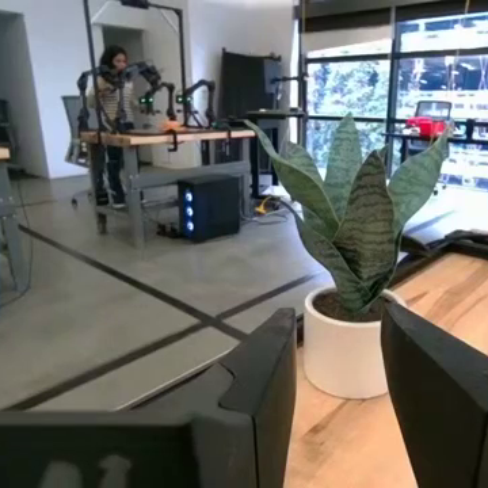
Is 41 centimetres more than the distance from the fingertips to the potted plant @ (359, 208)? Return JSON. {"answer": true}
